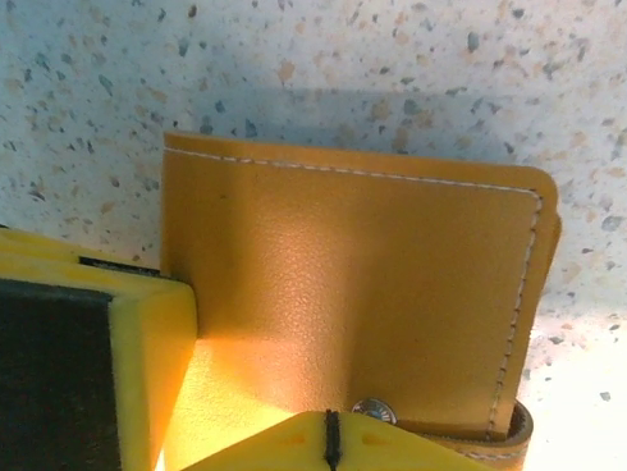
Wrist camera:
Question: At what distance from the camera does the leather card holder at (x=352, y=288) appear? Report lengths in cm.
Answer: It's roughly 9.2 centimeters from the lens.

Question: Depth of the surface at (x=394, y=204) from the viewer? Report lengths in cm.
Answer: The depth is 8.7 centimeters.

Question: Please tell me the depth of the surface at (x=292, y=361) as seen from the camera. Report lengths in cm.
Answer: I'd estimate 9.9 centimeters.

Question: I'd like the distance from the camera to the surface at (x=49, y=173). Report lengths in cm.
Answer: That's 11.8 centimeters.

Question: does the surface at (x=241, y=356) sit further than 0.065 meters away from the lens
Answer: yes

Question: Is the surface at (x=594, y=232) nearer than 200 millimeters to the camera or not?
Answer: yes

